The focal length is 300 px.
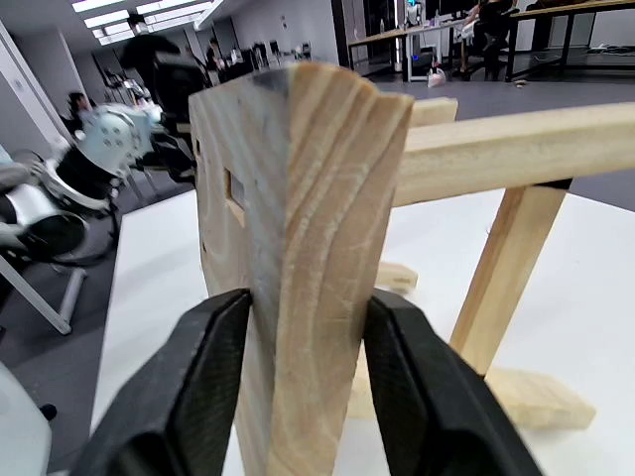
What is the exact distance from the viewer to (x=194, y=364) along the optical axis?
6.1cm

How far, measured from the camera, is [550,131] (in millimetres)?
94

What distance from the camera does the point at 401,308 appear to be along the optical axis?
7.6 centimetres

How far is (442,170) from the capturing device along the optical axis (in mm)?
89

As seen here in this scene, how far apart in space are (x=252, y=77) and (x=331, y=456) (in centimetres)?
12.3

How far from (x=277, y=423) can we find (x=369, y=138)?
3.39 inches

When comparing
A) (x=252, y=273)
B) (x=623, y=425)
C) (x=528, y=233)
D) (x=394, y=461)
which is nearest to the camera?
(x=394, y=461)

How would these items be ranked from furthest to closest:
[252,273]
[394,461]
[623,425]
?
[623,425] > [252,273] > [394,461]

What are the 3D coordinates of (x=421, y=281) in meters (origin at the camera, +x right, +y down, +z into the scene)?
(0.125, 0.019, 0.344)

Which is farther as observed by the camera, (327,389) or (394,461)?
(327,389)

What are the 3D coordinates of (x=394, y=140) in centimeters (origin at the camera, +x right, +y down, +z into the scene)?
(1.9, -2.9, 7.1)

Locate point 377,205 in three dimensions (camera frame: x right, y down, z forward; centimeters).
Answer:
(1.6, -1.5, 7.5)

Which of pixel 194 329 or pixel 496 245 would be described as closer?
pixel 194 329

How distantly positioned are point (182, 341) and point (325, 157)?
0.052 metres

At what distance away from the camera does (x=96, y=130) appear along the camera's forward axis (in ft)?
1.109

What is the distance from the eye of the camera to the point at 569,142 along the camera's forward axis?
97 millimetres

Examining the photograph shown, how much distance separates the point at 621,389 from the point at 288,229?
0.284m

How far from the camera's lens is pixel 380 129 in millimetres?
69

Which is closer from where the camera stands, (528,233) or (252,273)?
(252,273)

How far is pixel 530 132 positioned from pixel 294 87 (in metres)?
0.077

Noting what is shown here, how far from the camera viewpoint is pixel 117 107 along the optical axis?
34.4 cm

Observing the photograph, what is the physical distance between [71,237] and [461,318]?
0.437 m

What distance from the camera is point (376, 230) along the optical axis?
7.8 centimetres
